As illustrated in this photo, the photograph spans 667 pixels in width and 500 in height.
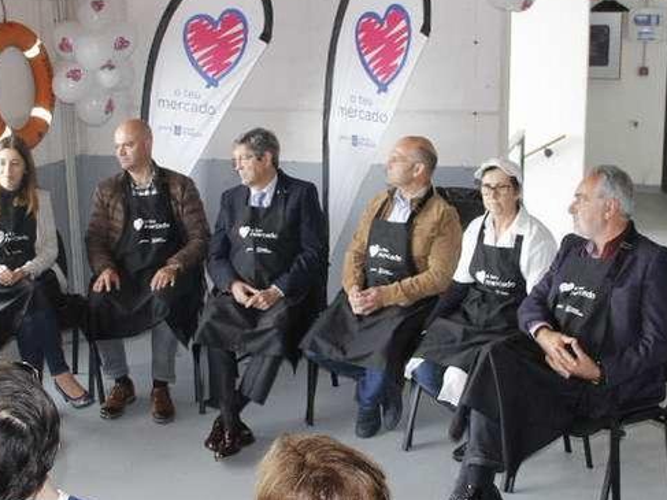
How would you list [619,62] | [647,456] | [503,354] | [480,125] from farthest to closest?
1. [619,62]
2. [480,125]
3. [647,456]
4. [503,354]

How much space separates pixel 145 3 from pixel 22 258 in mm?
1717

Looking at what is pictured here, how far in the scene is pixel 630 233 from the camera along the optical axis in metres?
3.39

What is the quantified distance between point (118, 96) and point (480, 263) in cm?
255

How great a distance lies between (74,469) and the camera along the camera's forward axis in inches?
158

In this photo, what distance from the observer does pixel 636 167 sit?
978 centimetres

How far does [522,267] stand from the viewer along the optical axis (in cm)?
381

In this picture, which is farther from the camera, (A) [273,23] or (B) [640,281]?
(A) [273,23]

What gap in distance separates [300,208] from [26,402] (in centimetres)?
264

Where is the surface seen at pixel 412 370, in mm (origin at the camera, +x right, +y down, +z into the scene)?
(295, 448, 3917)

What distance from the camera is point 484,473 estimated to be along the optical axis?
341 cm

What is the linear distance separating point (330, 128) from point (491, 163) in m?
1.53

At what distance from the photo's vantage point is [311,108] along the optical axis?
209 inches

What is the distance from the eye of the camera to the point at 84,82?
5.26 m

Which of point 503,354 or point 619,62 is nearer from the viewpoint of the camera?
point 503,354

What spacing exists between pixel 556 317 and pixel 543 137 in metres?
3.62

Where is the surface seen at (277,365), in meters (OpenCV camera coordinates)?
(-0.22, 0.46, 4.18)

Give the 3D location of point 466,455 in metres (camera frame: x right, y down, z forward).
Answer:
(0.43, 0.66, 3.41)

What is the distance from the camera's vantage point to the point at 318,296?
447cm

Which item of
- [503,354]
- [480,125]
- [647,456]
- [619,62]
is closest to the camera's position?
[503,354]

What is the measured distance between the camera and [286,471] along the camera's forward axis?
1.67 meters

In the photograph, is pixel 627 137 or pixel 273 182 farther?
pixel 627 137

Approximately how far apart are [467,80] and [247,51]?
3.66 feet
